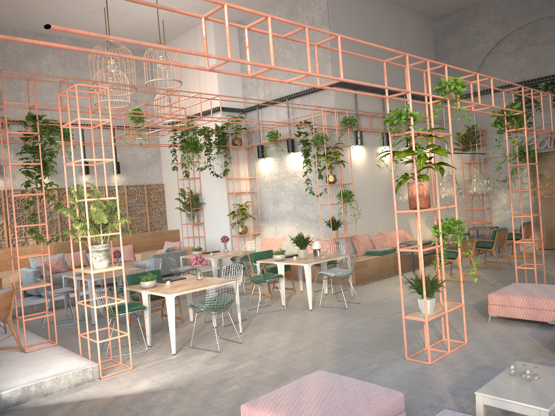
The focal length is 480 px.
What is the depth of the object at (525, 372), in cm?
379.9
